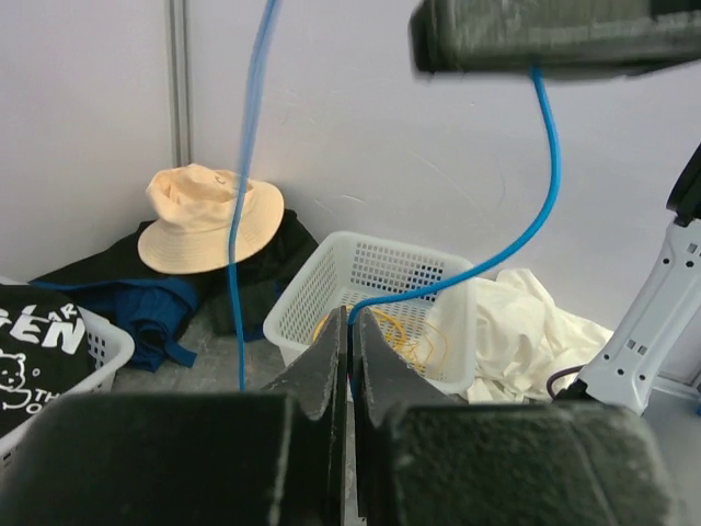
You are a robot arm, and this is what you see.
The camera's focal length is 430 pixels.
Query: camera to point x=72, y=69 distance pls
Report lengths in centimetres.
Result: Depth: 60.9 cm.
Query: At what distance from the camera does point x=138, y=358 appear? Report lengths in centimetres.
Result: 56.7 cm, roughly.
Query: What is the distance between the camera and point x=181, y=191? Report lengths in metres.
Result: I'd estimate 0.729 m.
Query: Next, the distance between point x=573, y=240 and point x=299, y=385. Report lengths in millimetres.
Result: My estimate is 720 mm.
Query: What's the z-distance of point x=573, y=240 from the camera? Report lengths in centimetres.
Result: That's 69.9 cm.
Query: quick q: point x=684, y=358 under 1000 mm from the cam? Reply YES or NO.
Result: YES
